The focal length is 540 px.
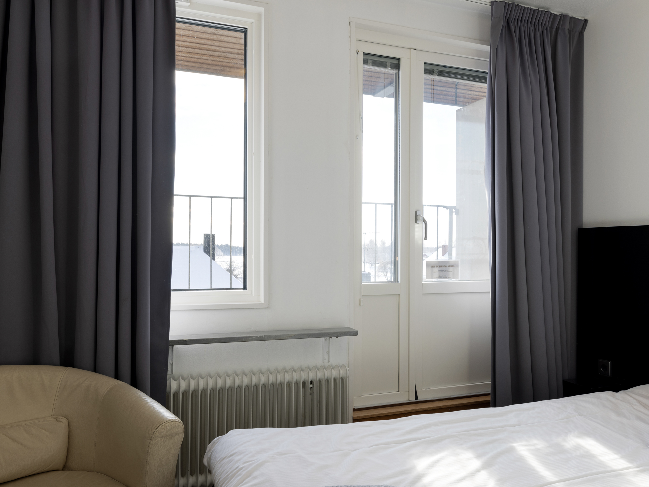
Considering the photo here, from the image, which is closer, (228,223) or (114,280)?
(114,280)

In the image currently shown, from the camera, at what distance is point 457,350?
3121mm

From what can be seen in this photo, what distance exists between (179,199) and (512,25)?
206cm

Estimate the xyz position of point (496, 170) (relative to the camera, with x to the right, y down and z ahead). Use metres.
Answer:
(0.95, -0.40, 2.89)

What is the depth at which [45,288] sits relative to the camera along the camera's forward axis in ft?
7.07

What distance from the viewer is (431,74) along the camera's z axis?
3.12 meters

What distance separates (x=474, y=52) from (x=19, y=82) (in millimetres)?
2368

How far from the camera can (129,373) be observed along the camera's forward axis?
2.28 meters

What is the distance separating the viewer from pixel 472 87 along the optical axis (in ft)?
10.5

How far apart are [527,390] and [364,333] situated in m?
0.95

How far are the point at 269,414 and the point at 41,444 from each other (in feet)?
3.20

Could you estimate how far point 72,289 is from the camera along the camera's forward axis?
227 centimetres

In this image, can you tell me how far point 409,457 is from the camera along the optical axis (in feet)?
5.62

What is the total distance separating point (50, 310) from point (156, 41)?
3.96 feet

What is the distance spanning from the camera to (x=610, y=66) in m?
2.98

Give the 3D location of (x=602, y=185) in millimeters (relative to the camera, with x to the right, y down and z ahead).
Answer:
(1619, -338, 3015)

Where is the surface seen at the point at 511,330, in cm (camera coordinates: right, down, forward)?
(105, 49, 292)

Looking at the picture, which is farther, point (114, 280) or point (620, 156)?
point (620, 156)

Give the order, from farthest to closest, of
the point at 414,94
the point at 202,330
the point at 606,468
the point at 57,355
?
the point at 414,94 > the point at 202,330 > the point at 57,355 > the point at 606,468

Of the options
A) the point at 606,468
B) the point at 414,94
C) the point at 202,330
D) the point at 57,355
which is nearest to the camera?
the point at 606,468

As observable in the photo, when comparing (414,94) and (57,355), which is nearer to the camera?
(57,355)

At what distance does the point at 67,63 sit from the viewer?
89.4 inches

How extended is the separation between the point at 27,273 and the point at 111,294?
1.01 ft
